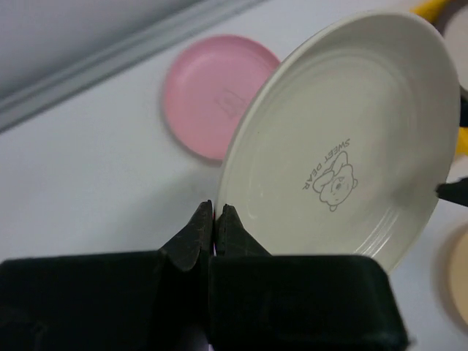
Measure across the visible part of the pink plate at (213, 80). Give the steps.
Physical span ≈ 19.1 cm
Opposite edges: (180, 141), (241, 37)
Span in pixels = √((241 − 180)² + (141 − 37)²) = 121 px
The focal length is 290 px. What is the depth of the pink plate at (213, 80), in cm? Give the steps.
Distance from the camera = focal length × physical span ÷ span in pixels = 290 × 19.1 ÷ 121 = 45.8 cm
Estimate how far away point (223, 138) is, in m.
0.444
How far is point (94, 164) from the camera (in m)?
0.430
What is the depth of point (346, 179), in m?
0.198
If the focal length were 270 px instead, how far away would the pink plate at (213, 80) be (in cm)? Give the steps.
Distance from the camera = focal length × physical span ÷ span in pixels = 270 × 19.1 ÷ 121 = 42.6 cm
